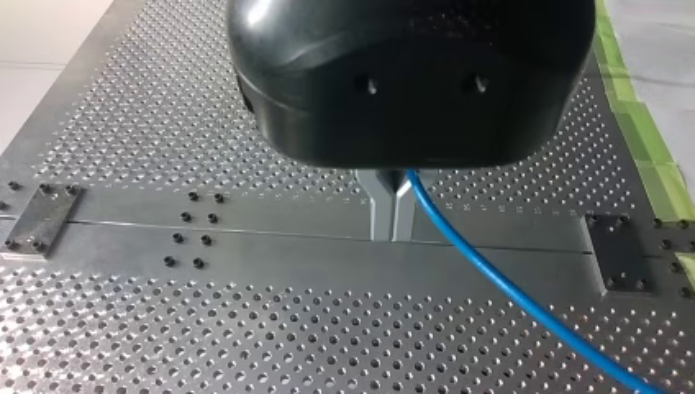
Operator: I'd like to know which is nearer the camera: pixel 595,71 or pixel 479,219.
Robot: That's pixel 479,219.
Operator: Which is further into the scene, pixel 536,376 or pixel 123,235?
Robot: The more distant is pixel 123,235.
Operator: Find the depth of pixel 69,140. (Unit: centimetres)
Robot: Somewhere near 63.7 cm.
Operator: What is the depth separation between pixel 158,335 and pixel 77,187, the farther of the two? (Unit: centimetres)
Robot: About 11.2 cm further away.
Operator: Can you measure pixel 479,219 to pixel 595,71? (Unit: centimetres)
Robot: 35.7 cm
Operator: Please compute the straight-line distance between pixel 536,376 and pixel 158,335. (Unit: centimetres)
Robot: I get 34.9 cm.
